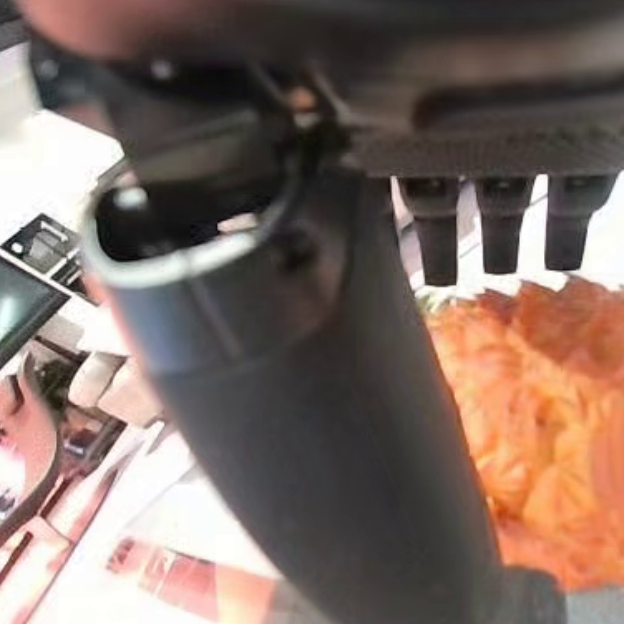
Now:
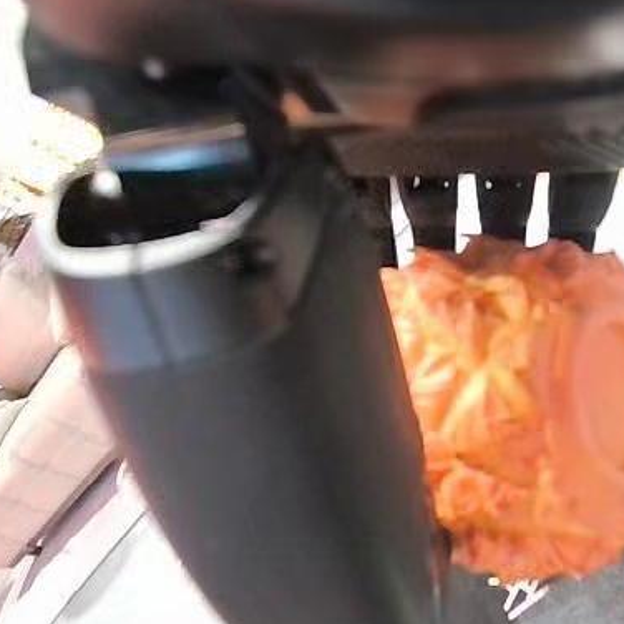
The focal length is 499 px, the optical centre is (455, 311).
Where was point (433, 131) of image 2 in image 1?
on the gripper
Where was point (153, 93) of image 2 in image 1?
on the gripper
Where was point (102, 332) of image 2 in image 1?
moved
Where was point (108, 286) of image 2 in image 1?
moved
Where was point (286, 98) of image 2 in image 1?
on the gripper
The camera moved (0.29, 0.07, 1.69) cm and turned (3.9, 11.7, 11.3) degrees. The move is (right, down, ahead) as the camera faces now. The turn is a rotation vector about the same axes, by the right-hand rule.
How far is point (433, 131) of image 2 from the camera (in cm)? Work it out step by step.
Match in image 1: it moves with the camera, so can't triangulate
Depth by eye ≈ 5.8 cm
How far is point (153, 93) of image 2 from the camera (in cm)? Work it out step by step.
Match in image 1: it moves with the camera, so can't triangulate
Depth by eye ≈ 4.9 cm
